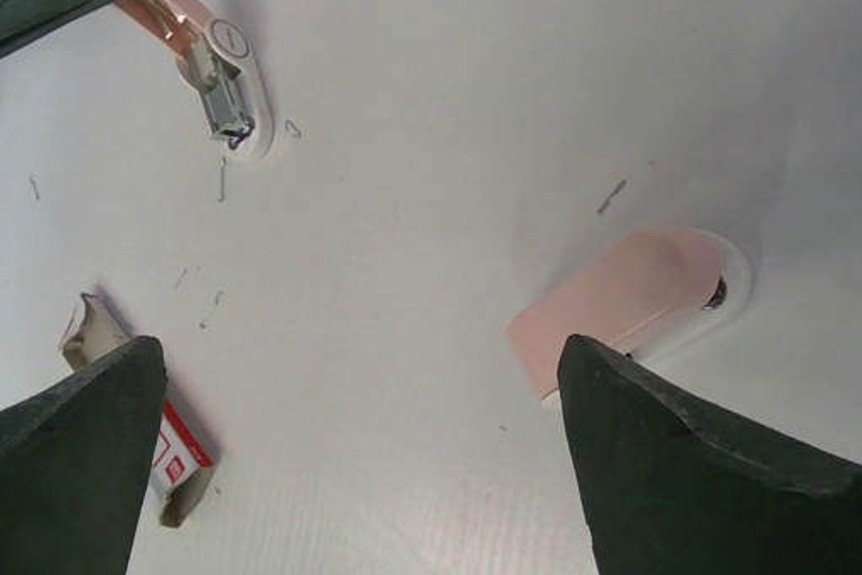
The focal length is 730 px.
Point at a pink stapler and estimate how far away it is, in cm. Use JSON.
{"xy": [660, 290], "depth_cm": 16.9}
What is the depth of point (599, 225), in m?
0.220
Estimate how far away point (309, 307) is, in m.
0.300
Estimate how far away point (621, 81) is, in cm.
22.0
